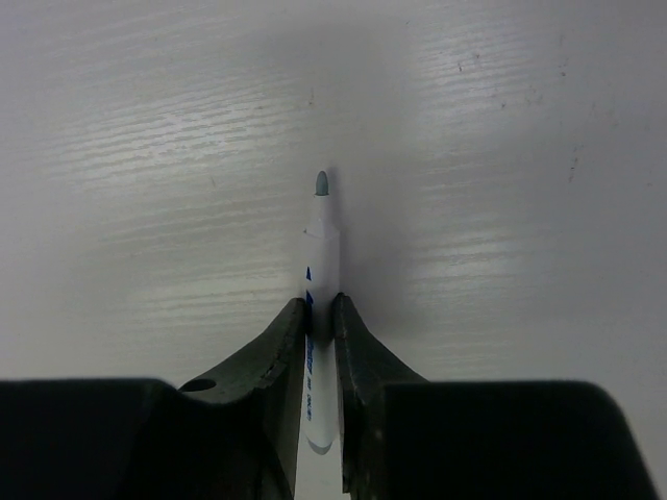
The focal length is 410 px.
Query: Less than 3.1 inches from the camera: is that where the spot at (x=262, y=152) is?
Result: nope
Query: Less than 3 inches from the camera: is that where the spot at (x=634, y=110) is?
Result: nope
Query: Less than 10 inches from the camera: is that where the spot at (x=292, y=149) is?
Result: yep
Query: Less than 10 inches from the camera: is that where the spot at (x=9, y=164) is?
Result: yep
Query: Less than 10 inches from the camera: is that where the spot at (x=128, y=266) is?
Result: yep
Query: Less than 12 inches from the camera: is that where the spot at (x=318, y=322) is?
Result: yep
